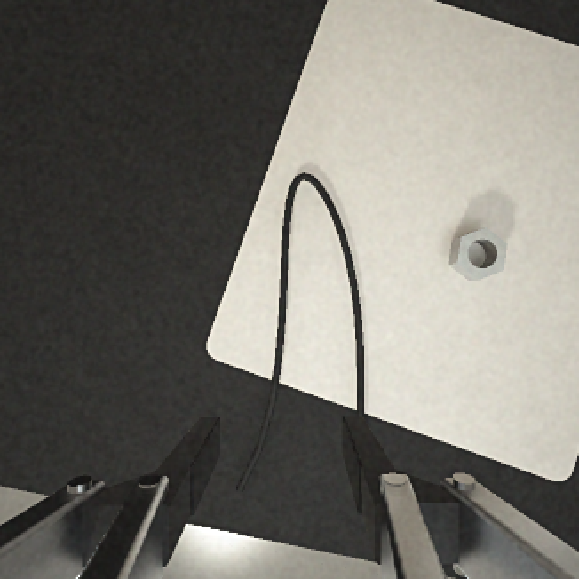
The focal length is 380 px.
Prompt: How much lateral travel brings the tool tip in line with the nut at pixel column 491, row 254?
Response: 6.8 inches to the right

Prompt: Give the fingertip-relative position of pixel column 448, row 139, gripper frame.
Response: 5.5 inches to the right, 7.0 inches up, 8.0 inches forward

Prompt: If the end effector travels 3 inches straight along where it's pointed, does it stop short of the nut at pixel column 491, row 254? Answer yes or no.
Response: Yes

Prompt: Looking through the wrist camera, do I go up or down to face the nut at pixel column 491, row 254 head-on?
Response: Up

